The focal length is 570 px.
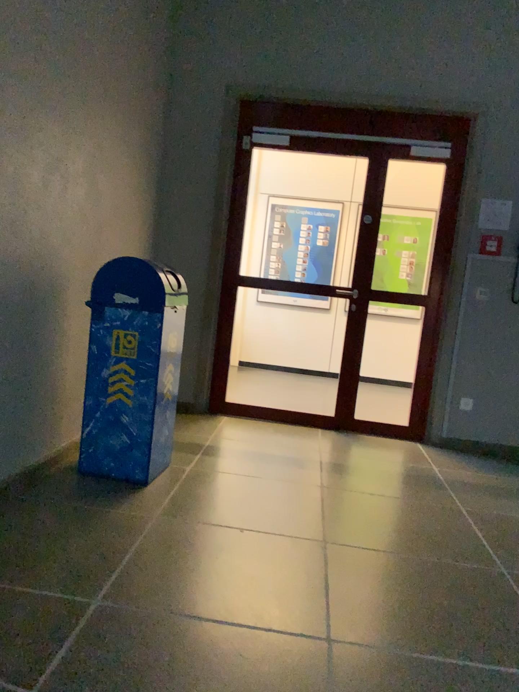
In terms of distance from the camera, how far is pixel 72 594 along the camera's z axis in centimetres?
179

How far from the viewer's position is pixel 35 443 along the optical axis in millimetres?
2723

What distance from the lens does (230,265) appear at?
437cm

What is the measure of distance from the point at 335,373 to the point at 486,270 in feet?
4.36

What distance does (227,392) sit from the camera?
4480 mm

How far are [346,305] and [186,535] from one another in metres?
2.49

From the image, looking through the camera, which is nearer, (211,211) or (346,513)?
(346,513)

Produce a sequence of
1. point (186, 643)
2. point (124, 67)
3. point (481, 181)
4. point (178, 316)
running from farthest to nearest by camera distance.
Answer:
point (481, 181), point (124, 67), point (178, 316), point (186, 643)

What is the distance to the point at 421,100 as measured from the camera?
162 inches

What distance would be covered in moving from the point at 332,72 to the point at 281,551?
11.1ft

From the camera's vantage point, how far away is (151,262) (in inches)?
166

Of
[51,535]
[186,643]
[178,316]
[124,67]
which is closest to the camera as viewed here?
[186,643]

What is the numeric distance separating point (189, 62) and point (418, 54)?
166 centimetres

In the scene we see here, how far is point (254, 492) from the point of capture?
9.36 feet

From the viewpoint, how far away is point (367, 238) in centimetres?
428

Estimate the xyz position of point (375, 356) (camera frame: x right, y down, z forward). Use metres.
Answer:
(0.90, 0.14, 4.39)

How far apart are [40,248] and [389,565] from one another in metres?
1.99

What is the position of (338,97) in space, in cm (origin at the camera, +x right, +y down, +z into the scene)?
(58, -176, 419)

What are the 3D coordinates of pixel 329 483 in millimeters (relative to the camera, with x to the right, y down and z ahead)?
(384, 785, 3098)

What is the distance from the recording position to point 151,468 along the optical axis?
2.83 metres

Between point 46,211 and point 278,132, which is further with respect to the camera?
point 278,132

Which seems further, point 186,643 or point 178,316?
point 178,316

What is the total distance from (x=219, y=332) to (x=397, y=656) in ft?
9.75
